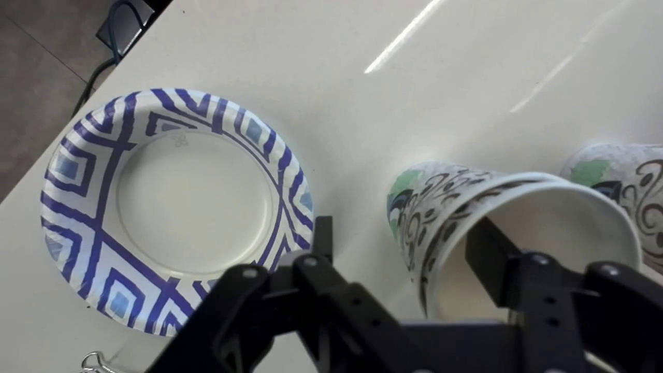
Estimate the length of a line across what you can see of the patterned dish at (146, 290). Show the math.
True size ~ 14.6 cm
Opposite edges: (59, 269), (274, 132)
Size in pixels = sqrt((274 - 59)**2 + (269 - 132)**2) = 255 px
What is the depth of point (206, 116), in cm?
20.9
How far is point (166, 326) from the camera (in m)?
0.233
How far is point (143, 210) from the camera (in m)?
0.247
